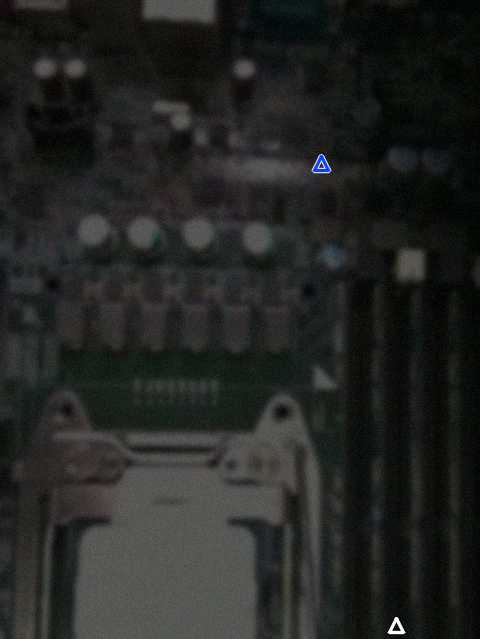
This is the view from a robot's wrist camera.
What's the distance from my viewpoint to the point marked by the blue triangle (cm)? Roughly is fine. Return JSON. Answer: {"result_cm": 19}
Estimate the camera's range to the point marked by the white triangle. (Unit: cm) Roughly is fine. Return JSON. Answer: {"result_cm": 18}
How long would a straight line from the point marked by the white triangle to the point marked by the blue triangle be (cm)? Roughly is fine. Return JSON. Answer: {"result_cm": 12}
